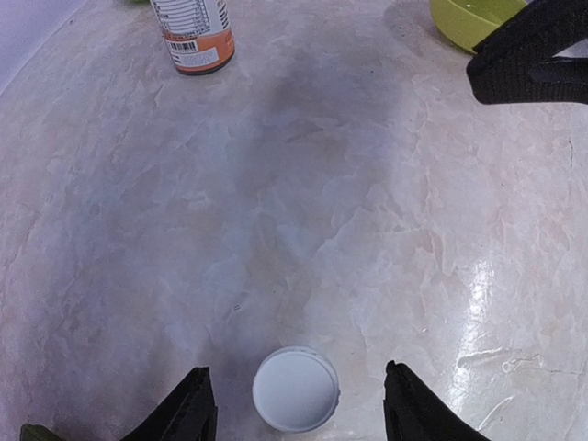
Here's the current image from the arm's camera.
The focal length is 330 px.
Question: Is the spot at pixel (30, 295) less than 0.1 meters from the camera? True or false?
Answer: false

Question: Work out how much farther the spot at pixel (33, 181) lies from the camera than the spot at pixel (36, 313) does. I need it in meters. Digits only.
Answer: 0.042

Question: In terms of distance to the camera, which is greater: the spot at pixel (404, 312) or the spot at pixel (245, 202)?
Answer: spot at pixel (245, 202)

Question: In this picture, how far from the camera is the spot at pixel (165, 178)? I need it in meters. Digits only.
Answer: 0.198

Question: How far is the spot at pixel (204, 107) from where the picture was taken? I need it in meters. Digits only.
Answer: 0.220

Question: What is the true 3D distance from the spot at pixel (33, 181) to the spot at pixel (204, 107)? I need it in meters. Digits only.
Answer: 0.158

